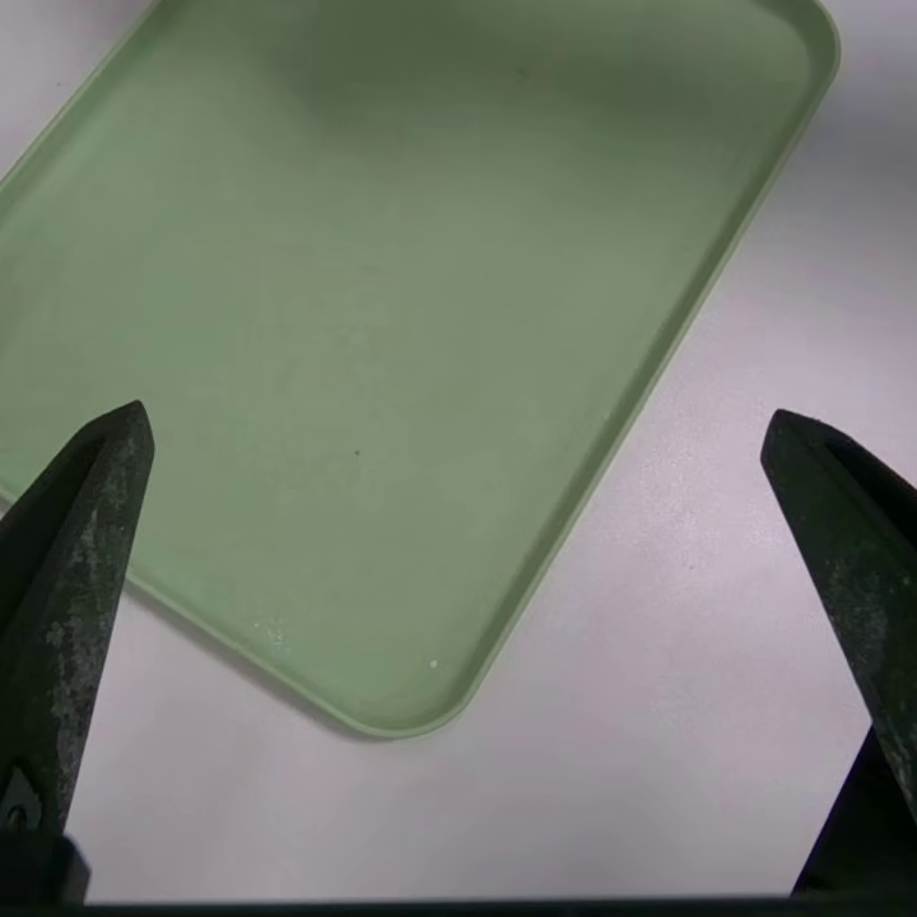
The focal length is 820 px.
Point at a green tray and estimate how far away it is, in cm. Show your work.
Pixel: (355, 233)
Edge pixels: (93, 76), (643, 400)
Size in pixels = sqrt((643 - 93)**2 + (400 - 76)**2) = 638 px
True size ~ 27.2 cm
Distance = focal length * true size / size in pixels = 820 * 27.2 / 638 = 35.0 cm
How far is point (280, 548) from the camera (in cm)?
31.9
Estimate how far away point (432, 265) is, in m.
0.35
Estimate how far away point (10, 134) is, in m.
0.35
